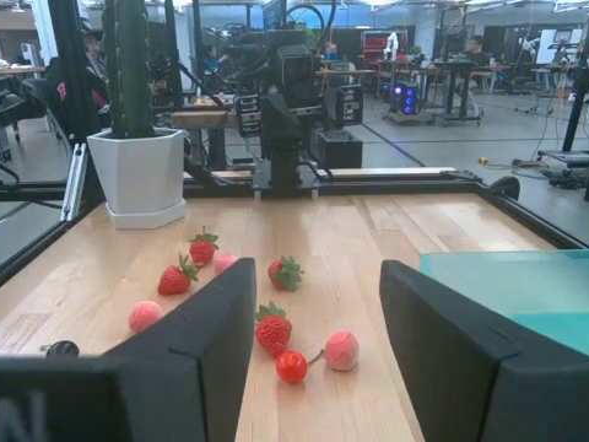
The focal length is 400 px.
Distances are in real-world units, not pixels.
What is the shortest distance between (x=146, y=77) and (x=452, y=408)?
61.6 cm

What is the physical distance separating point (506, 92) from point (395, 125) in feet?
4.56

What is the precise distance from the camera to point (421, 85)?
4.95 meters

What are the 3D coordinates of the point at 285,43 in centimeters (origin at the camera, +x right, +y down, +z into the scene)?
(-1.4, -26.4, 59.0)

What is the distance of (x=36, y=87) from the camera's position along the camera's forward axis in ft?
2.37

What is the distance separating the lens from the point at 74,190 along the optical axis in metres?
0.68

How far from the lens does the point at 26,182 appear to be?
0.79 metres

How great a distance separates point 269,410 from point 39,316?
0.28 m

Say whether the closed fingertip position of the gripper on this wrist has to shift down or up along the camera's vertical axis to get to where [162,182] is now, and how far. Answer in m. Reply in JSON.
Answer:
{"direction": "up", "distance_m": 0.079}

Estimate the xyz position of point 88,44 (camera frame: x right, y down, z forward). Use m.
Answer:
(-0.357, -0.306, 0.673)

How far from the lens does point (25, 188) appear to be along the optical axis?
76.5 cm

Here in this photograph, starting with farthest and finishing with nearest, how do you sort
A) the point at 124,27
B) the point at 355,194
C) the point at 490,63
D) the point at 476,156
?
the point at 490,63, the point at 476,156, the point at 355,194, the point at 124,27

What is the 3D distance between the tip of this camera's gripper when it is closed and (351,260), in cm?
42.1

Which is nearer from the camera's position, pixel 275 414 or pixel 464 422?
pixel 464 422

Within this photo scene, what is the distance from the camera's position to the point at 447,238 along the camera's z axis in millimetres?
584

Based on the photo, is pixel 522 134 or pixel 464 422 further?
pixel 522 134

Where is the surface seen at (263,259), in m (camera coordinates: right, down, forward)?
(-0.042, 0.051, 0.528)

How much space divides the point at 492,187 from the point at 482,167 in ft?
9.98

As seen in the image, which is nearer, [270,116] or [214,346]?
[214,346]

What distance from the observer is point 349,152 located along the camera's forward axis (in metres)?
2.58

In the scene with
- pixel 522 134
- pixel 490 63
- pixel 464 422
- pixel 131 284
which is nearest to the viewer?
pixel 464 422

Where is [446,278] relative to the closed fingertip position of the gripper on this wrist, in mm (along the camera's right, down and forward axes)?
(142, 38, 287)

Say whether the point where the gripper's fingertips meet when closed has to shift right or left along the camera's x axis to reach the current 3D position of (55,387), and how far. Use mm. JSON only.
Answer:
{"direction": "left", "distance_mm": 28}

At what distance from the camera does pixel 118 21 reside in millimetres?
531

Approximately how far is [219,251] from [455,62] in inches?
201.49

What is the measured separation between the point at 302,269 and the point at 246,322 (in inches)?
16.18

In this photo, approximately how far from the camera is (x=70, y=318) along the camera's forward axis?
0.40 meters
